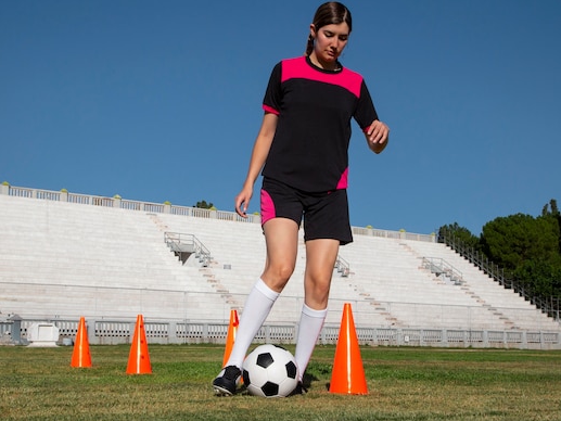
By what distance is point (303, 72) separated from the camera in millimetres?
5178

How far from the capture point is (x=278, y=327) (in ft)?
87.4

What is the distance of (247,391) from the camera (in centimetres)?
480

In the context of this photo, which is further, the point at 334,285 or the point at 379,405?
the point at 334,285

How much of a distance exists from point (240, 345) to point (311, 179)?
1178mm

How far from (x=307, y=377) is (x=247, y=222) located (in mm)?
37827

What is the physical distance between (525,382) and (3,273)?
79.8 feet

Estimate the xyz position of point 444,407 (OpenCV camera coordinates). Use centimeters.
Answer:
(90, 108, 415)

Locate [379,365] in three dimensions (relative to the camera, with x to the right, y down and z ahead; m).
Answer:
(1.34, 2.09, 10.26)

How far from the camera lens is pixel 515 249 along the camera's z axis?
64.1m

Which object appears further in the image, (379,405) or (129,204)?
(129,204)

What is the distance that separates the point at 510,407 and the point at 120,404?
7.01 ft

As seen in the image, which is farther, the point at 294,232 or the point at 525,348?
the point at 525,348

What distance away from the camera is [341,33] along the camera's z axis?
499cm

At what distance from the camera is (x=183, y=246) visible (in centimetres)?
3582

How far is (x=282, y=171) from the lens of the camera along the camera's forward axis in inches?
197

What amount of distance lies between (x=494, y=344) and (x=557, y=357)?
1449 centimetres

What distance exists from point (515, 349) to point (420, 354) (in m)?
11.2

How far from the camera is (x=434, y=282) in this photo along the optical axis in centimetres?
4162

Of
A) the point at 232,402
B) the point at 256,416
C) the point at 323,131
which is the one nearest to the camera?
the point at 256,416

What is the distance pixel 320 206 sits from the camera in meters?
5.11

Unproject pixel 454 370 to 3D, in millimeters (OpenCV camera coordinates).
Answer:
(1967, 1813, 8590)

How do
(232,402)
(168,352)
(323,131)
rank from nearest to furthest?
(232,402)
(323,131)
(168,352)
